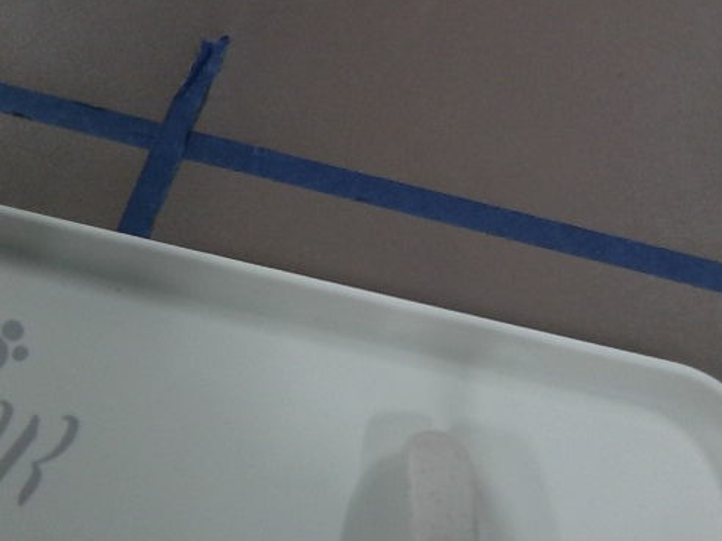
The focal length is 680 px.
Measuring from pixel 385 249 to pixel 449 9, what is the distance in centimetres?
9.4

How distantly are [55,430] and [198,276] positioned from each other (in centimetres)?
5.4

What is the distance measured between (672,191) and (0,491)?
0.692ft

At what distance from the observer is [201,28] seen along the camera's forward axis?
232 mm

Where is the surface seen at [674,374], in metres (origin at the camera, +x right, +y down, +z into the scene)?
(0.084, 0.028, 0.179)

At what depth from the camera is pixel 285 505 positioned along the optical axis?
177 millimetres

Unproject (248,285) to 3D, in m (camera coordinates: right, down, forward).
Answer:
(-0.031, 0.004, 0.189)

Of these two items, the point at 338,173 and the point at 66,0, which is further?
the point at 66,0

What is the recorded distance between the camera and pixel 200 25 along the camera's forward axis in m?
0.232

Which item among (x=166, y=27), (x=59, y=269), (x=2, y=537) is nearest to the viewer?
(x=2, y=537)

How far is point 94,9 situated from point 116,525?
6.49 inches

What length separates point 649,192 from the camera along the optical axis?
0.214 metres

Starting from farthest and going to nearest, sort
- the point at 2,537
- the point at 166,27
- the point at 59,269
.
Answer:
the point at 166,27, the point at 59,269, the point at 2,537

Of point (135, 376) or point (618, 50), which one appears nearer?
point (135, 376)

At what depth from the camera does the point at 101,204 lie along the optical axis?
208mm

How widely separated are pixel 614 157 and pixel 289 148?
104mm

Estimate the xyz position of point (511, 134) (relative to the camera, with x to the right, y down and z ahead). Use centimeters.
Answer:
(4.9, -4.4, 22.0)

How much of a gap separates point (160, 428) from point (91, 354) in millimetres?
29

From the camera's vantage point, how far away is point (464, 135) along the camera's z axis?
0.720 ft

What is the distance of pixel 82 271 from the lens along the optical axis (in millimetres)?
196

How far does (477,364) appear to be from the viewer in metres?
0.188

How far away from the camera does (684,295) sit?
0.660ft

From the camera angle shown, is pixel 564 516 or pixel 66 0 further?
pixel 66 0
